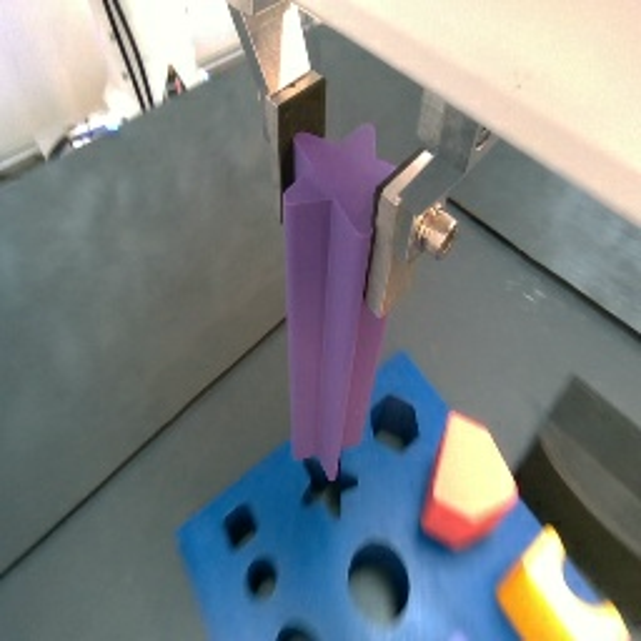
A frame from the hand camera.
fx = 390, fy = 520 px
Does the camera see point (524, 414) at a greater distance than point (281, 116)?

Yep.

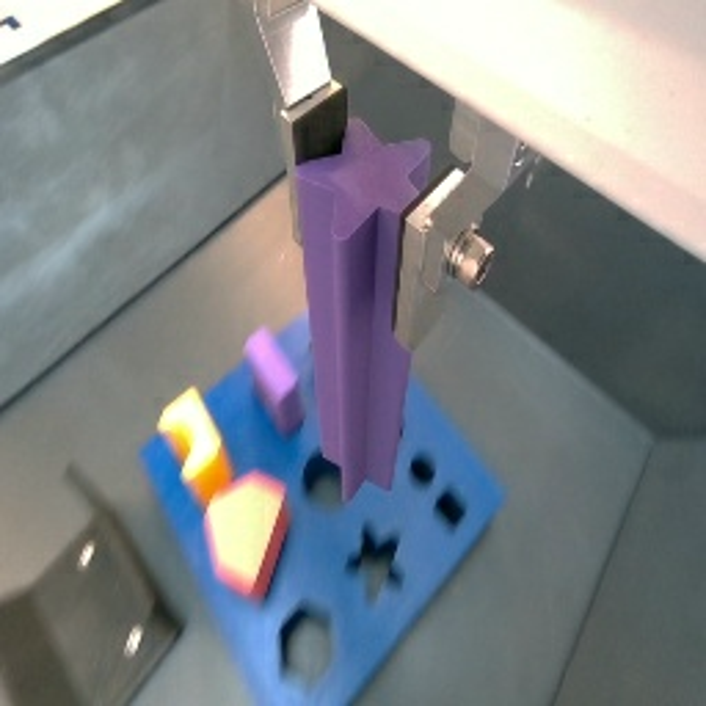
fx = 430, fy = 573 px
Does the camera see point (472, 205) at a greater distance than point (205, 445)?

Nope.

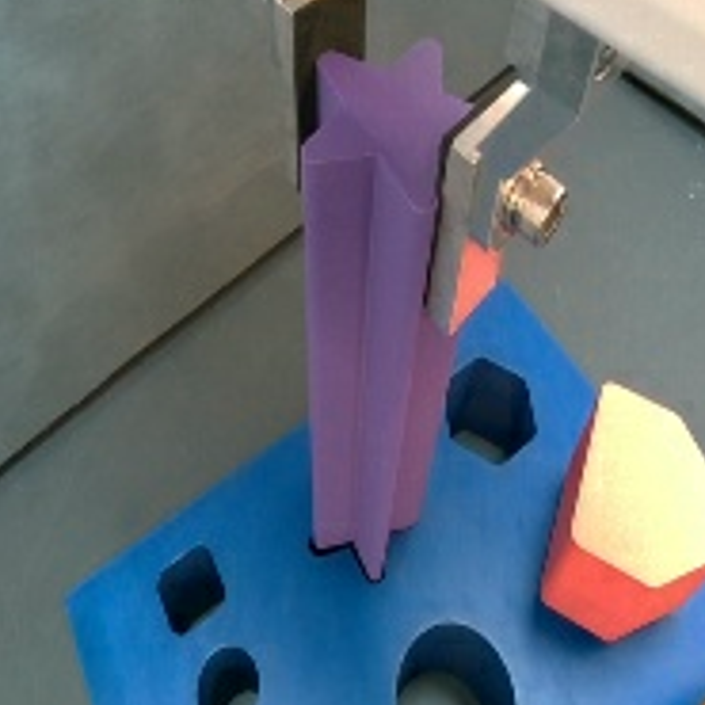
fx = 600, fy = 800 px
Does the camera see point (230, 424) at a greater distance than point (9, 687)?

Yep.

